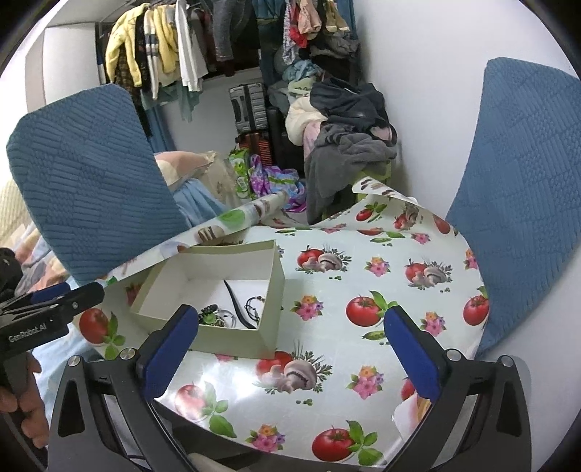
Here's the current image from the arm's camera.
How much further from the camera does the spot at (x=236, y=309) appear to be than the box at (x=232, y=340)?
That's about 11.6 centimeters.
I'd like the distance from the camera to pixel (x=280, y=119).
That's 143.3 centimeters.
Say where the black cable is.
Inside the open box
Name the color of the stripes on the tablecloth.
It has no stripes; it has a fruit and flower print.
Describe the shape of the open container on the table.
It is rectangular with low, straight sides.
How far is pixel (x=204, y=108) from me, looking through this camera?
It's 189.4 centimeters away.
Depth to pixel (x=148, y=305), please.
Maybe 34.6 centimeters.
